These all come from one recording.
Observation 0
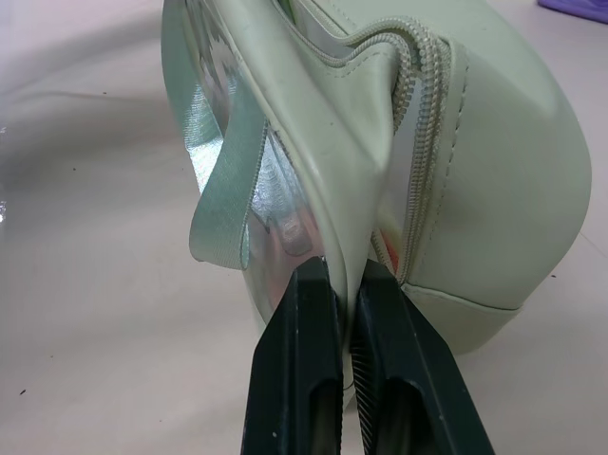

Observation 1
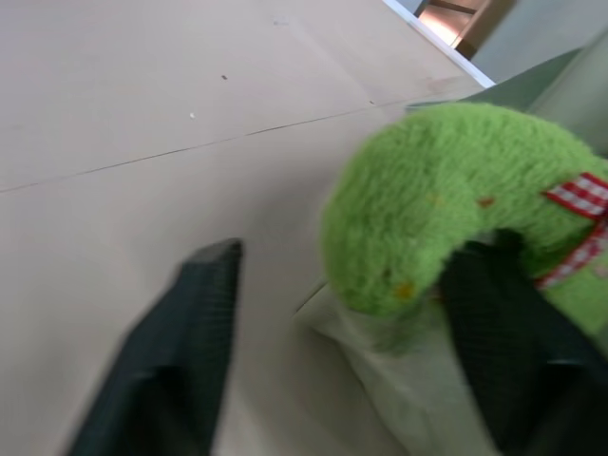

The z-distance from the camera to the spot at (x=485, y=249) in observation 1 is 8.4cm.
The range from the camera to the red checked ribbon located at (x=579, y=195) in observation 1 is 7.5cm.
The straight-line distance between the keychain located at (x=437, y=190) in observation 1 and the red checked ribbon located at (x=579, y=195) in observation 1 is 3.1cm.
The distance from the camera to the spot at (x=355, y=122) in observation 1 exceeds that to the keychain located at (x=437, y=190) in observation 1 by 25.3cm.
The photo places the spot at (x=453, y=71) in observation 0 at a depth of 7.4cm.
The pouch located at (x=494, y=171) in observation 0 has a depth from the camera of 8.5cm.
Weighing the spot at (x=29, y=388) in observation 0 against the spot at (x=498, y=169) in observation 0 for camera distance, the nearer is the spot at (x=498, y=169) in observation 0.
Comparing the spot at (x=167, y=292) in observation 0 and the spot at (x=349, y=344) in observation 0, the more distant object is the spot at (x=167, y=292) in observation 0.
